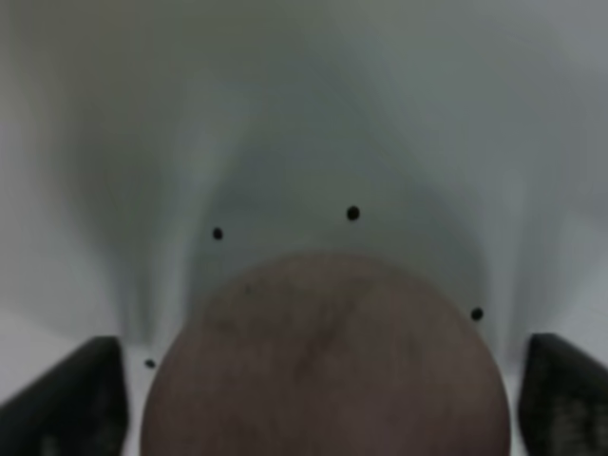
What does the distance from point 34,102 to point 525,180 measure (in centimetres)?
10.9

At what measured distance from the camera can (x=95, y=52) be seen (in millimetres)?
124

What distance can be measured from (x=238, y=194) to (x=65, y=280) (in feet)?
0.15

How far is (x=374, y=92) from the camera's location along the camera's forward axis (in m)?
0.12

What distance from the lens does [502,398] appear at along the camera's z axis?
0.345 feet

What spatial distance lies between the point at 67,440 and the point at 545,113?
11.4 cm

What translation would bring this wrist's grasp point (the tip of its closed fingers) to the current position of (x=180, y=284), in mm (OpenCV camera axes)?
(-31, -17, 14)

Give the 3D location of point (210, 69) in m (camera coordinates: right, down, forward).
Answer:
(-0.020, -0.033, 0.122)

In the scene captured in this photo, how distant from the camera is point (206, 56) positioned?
12.2 cm

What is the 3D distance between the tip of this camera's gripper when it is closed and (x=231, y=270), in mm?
30

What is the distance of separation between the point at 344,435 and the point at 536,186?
7.1cm

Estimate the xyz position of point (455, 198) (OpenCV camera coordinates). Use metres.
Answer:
(0.034, -0.007, 0.130)

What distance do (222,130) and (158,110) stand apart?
15 mm

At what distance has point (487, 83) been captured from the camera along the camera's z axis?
4.93 inches

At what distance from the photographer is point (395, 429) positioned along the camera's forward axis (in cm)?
9.7

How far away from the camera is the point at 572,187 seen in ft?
0.43

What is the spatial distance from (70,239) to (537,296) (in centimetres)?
10.8

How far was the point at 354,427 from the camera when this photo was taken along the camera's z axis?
0.10 m

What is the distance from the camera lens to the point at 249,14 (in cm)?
12.0

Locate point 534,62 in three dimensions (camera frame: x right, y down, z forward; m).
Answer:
(0.049, -0.035, 0.124)

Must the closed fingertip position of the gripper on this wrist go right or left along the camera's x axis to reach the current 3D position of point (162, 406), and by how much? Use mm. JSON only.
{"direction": "left", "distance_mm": 27}
